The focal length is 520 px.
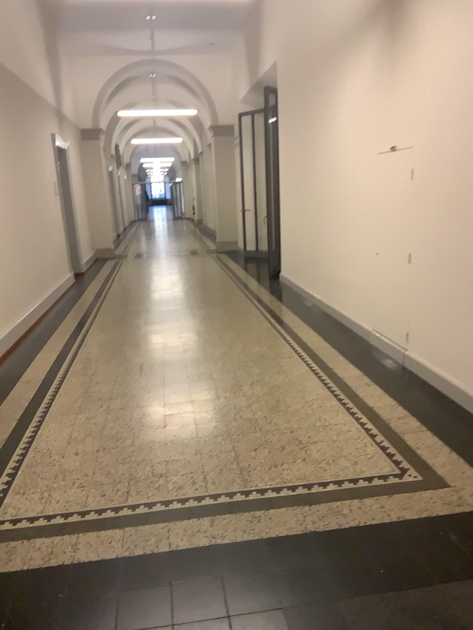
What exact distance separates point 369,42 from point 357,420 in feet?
10.8

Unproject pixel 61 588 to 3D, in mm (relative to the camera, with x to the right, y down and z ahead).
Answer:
(-672, 1084, 2023)

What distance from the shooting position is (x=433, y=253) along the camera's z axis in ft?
12.4

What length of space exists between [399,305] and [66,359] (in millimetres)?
2988

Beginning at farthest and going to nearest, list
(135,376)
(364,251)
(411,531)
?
1. (364,251)
2. (135,376)
3. (411,531)

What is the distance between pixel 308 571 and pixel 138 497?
0.95 m

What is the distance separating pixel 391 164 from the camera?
14.2ft

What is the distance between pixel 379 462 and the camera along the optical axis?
285 cm

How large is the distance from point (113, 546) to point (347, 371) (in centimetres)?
250

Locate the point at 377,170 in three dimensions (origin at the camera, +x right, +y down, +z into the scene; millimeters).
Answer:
(1247, -1220, 4613)

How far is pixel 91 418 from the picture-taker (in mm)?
3568

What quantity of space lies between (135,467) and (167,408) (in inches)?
31.1

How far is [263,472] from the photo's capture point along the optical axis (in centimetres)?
280

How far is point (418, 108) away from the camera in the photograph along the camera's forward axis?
383cm

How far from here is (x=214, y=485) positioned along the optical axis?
270 cm

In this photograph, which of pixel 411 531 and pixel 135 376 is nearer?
pixel 411 531

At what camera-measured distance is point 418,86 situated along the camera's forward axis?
12.5 feet

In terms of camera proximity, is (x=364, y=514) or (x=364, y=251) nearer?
(x=364, y=514)

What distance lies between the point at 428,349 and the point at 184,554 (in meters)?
2.52

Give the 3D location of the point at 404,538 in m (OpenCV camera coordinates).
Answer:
(0.72, 0.98, 2.23)

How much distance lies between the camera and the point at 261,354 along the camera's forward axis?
15.5ft

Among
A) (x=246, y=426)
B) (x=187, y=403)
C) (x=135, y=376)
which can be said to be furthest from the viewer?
(x=135, y=376)

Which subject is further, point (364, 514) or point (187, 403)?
point (187, 403)
